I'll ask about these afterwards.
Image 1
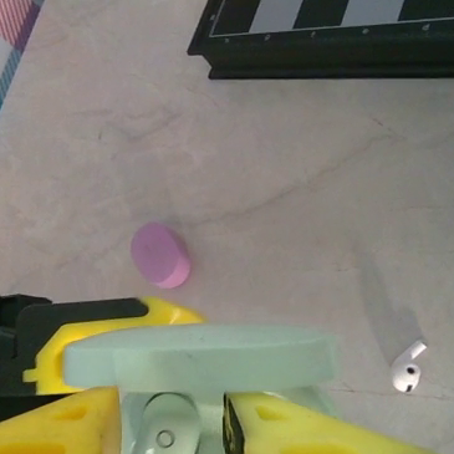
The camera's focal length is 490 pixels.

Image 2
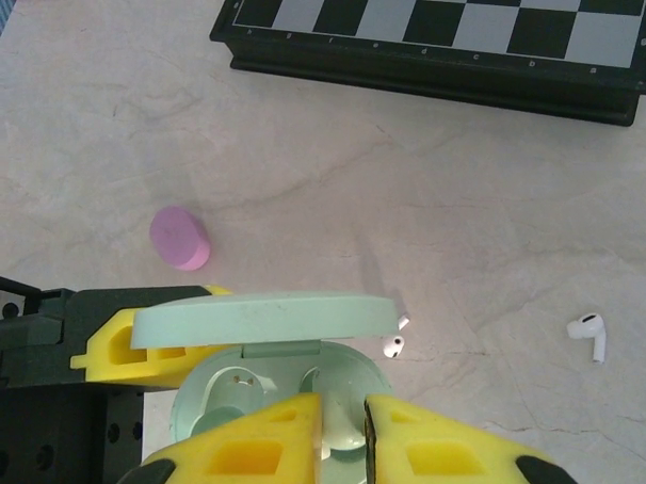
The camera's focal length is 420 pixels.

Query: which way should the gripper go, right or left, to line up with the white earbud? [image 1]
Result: Right.
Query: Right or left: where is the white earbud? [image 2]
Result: Right.
